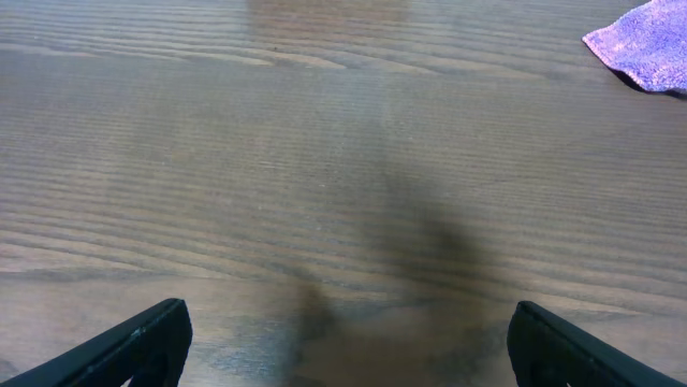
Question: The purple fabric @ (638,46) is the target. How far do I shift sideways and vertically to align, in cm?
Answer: Centering the claw on the purple fabric means moving it 23 cm right and 6 cm up.

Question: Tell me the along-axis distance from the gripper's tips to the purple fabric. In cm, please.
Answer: The approach-axis offset between the TCP and the purple fabric is 23 cm.

